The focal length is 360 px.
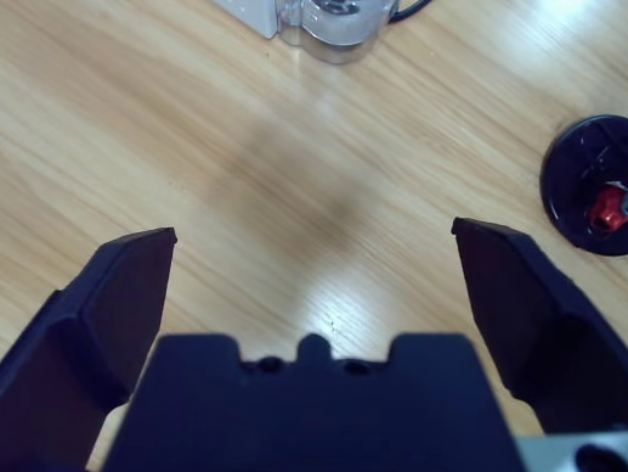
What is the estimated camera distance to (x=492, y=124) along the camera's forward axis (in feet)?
0.945

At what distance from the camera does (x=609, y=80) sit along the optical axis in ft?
0.964

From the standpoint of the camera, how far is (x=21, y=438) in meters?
0.059

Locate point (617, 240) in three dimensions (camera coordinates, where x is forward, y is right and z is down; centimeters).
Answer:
(27.9, 23.6, 0.3)

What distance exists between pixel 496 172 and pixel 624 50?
0.153 m

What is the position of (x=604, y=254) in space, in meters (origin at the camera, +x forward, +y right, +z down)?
(0.280, 0.226, 0.015)

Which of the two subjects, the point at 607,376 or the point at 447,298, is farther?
the point at 447,298

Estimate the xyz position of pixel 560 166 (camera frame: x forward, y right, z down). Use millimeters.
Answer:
(280, 190, -54)

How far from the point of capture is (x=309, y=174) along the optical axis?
279 millimetres

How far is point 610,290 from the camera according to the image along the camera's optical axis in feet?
0.934

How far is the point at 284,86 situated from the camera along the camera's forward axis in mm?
282

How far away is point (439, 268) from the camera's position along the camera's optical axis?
279 mm

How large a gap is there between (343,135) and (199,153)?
0.110m

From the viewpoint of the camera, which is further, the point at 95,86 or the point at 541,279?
the point at 95,86

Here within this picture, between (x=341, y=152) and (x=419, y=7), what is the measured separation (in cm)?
12.8

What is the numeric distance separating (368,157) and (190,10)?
0.178 meters

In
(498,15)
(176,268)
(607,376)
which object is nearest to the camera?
(607,376)

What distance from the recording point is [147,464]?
0.138ft

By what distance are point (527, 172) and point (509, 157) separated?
1.9 cm

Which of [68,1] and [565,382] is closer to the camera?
[565,382]

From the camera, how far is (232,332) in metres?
0.269

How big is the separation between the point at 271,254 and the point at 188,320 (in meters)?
0.079

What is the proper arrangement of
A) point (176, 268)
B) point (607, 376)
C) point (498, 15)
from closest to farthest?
1. point (607, 376)
2. point (176, 268)
3. point (498, 15)
